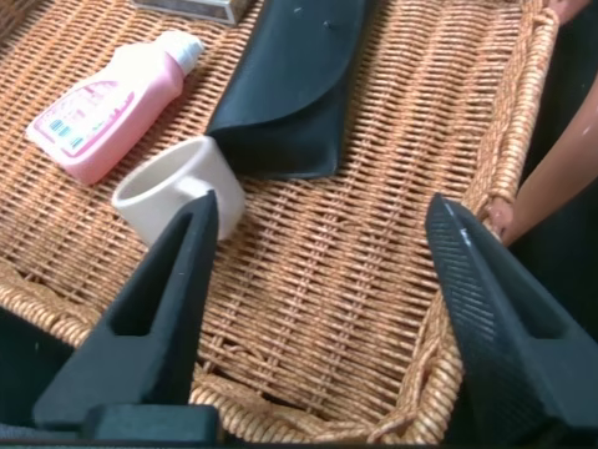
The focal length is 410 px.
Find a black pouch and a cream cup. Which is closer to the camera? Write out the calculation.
Black pouch: at (294, 75), depth: about 21.4 cm
Cream cup: at (176, 187), depth: about 18.3 cm
Comparison: 18.3 < 21.4
Closer to the camera: cream cup
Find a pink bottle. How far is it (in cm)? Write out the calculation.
Position in the image: (109, 106)
Opposite edges: (55, 161), (184, 32)
Span in the image = sqrt((184 - 55)^2 + (161 - 32)^2) = 182 px
Physical span: about 11.4 cm
Depth = focal length * physical span / span in the image = 410 * 11.4 / 182 = 25.7 cm
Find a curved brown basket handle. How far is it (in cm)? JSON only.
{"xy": [593, 112], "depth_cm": 10.1}
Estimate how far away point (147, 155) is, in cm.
25.8
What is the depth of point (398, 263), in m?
0.201
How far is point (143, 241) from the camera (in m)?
0.203
